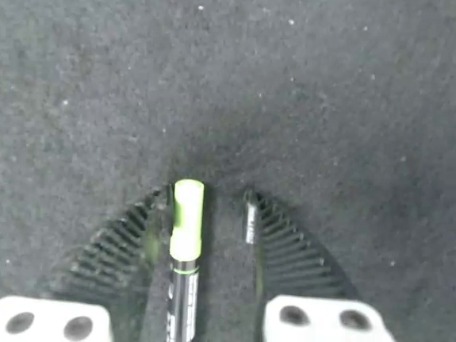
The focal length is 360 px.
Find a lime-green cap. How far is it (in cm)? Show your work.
Pixel: (187, 214)
Edge pixels: (185, 261), (189, 180)
Size in pixels = sqrt((189 - 185)^2 + (261 - 180)^2) = 81 px
Actual size ≈ 2.7 cm
Distance = focal length * actual size / size in pixels = 360 * 2.7 / 81 = 12.0 cm
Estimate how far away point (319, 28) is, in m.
0.100
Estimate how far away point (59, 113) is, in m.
0.111
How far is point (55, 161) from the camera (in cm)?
11.7
